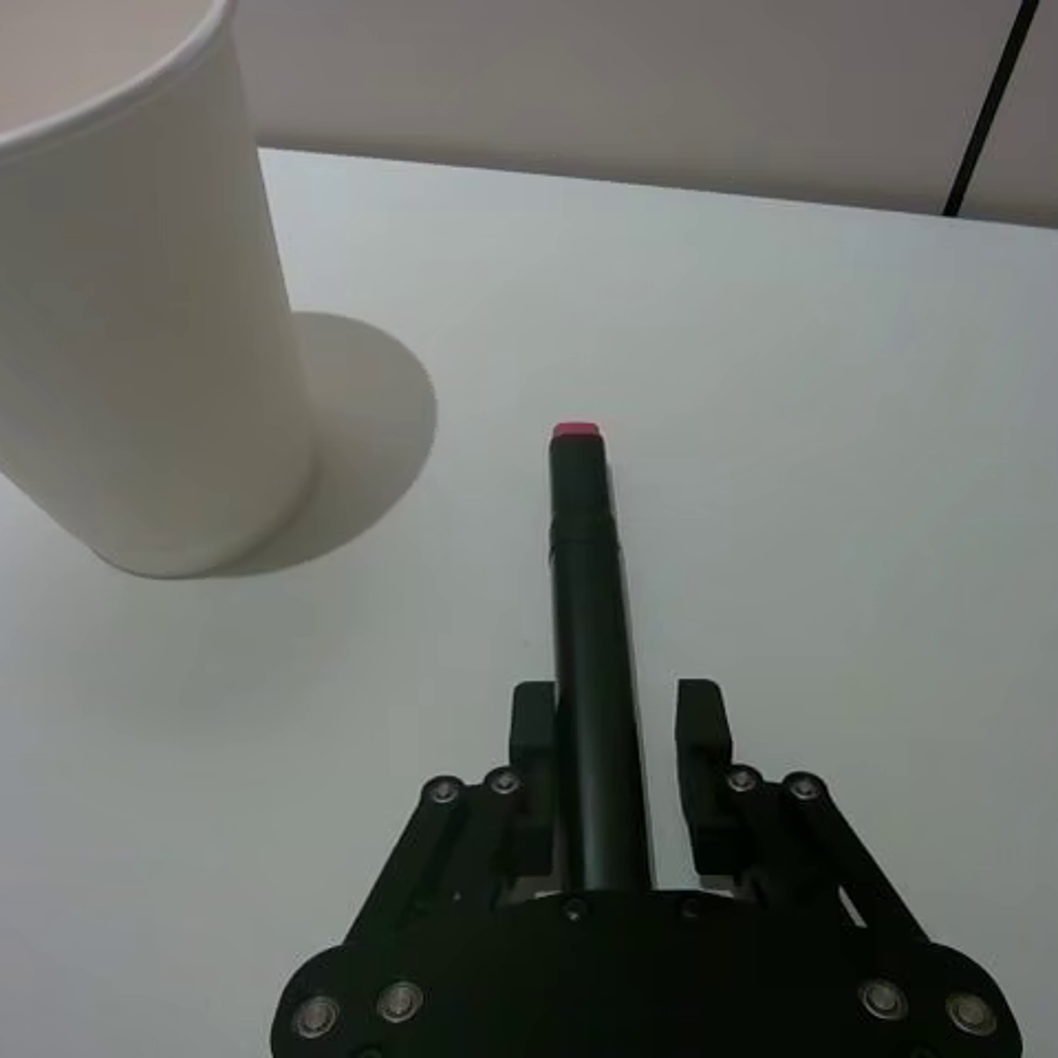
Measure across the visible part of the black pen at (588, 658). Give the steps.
Physical size ≈ 1.5 cm
Edge pixels: (556, 661), (631, 655)
Apparent size = √((631 − 556)² + (661 − 655)²) = 75 px
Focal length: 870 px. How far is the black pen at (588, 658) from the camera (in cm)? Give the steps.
Distance from the camera = focal length × physical size ÷ apparent size = 870 × 1.5 ÷ 75 = 17.4 cm
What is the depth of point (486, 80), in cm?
28.1
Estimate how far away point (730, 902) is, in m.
0.118
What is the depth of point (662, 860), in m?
0.167
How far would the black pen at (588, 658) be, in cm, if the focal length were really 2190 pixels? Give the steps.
Distance from the camera = focal length × physical size ÷ apparent size = 2190 × 1.5 ÷ 75 = 43.8 cm
